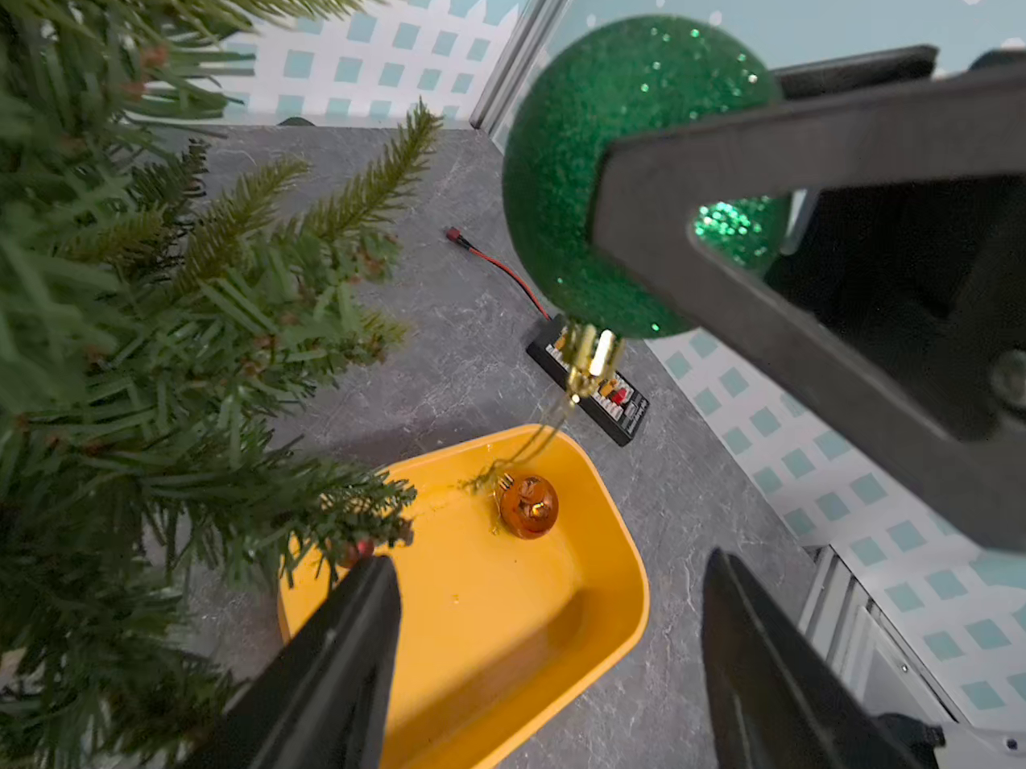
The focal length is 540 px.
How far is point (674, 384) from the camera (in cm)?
71.5
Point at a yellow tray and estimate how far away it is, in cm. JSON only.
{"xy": [626, 618], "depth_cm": 39.4}
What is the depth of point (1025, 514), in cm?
8.1
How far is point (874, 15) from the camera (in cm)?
52.8
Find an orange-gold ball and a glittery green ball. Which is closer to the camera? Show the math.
Orange-gold ball: at (530, 506), depth ≈ 42.7 cm
Glittery green ball: at (590, 139), depth ≈ 8.9 cm
Depths: 8.9 < 42.7
Closer: glittery green ball
